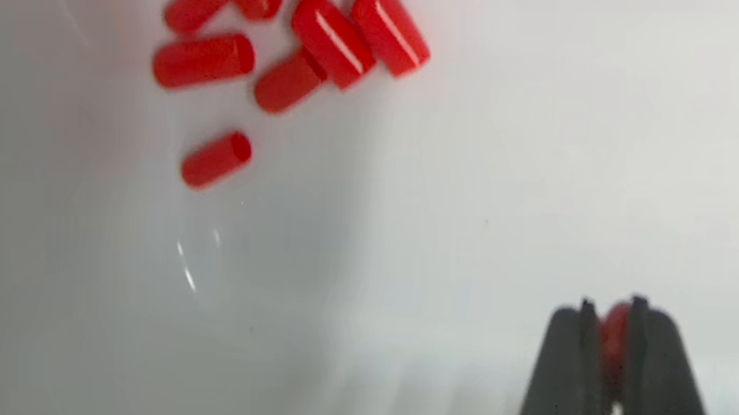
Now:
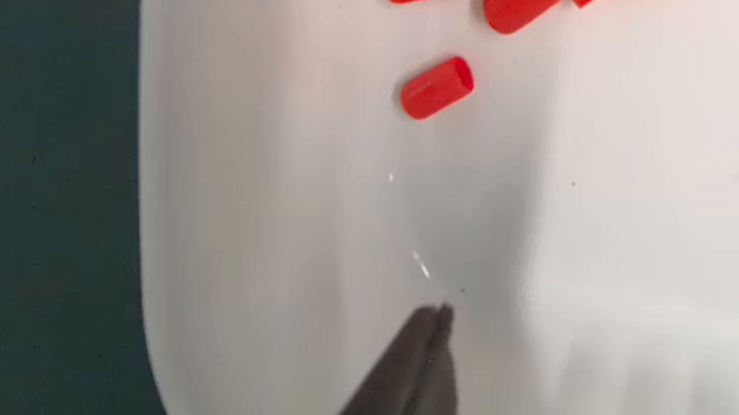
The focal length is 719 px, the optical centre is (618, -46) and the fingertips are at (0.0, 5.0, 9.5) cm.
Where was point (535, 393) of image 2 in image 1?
[314, 412]
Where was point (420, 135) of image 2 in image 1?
[203, 202]
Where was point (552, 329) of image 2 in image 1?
[334, 354]
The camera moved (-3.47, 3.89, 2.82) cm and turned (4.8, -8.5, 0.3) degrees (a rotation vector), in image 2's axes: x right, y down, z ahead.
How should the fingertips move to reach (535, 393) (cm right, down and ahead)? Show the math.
Match in image 1: (314, 412)
Lens distortion: small
Without the rotation = (314, 412) rotated by (-4.8, 8.5, -0.3) degrees = (422, 476)
Disparity in x = 422 − 535 = -113 px
Pixels from centre = 422 − 618 = -196 px
Depth = (focal length × move right − pixels from centre × move ahead) / disparity = (719 × (-3.47) − (-196) × 2.82) / (-113) = (-2494.93 − (-552.72)) / (-113) = -1942.21 / (-113) = 17.2 cm
Right of the camera ≈ -2.0 cm
Down from the camera ≈ 9.8 cm
Offset = (right, down, depth) − fingertips = (-2.0, 9.8, 17.2) − (0.0, 5.0, 9.5) = (-2.0, 4.8, 7.7) cm
Between the fingers? no
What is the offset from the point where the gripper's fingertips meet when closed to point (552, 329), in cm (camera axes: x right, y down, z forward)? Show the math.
Match in image 1: (334, 354)
Lens distortion: small
Without the rotation = (334, 354) rotated by (-4.8, 8.5, -0.3) degrees = (443, 417)
Disparity in x = 443 − 552 = -109 px
Pixels from centre = 443 − 618 = -175 px
Depth = (focal length × move right − pixels from centre × move ahead) / disparity = (719 × (-3.47) − (-175) × 2.82) / (-109) = (-2494.93 − (-493.5)) / (-109) = -2001.43 / (-109) = 18.4 cm
Right of the camera ≈ -1.7 cm
Down from the camera ≈ 9.0 cm
Offset = (right, down, depth) − fingertips = (-1.7, 9.0, 18.4) − (0.0, 5.0, 9.5) = (-1.7, 4.0, 8.9) cm
Between the fingers? no
